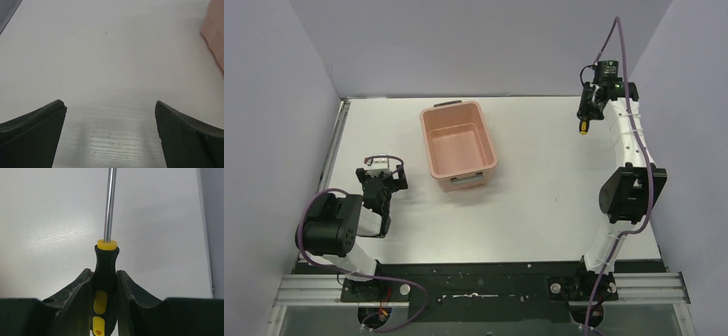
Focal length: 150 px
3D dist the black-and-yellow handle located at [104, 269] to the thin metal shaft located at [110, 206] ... 54 millimetres
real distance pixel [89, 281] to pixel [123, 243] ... 255 millimetres
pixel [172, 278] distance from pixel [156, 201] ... 188 millimetres
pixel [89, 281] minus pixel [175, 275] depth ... -270 millimetres
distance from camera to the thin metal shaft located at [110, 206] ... 129 millimetres
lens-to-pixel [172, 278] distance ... 374 millimetres
